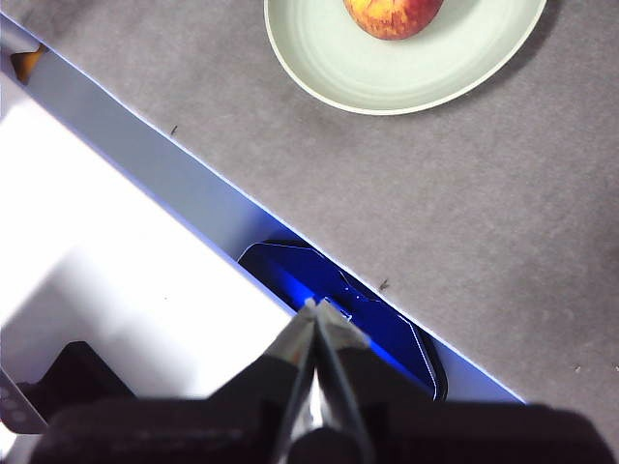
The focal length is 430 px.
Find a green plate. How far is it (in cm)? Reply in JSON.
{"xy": [387, 81], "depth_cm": 32.2}
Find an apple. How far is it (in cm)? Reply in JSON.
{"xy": [392, 14], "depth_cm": 28.0}
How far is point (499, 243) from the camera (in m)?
0.288
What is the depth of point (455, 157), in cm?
30.4
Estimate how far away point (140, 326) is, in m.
0.381
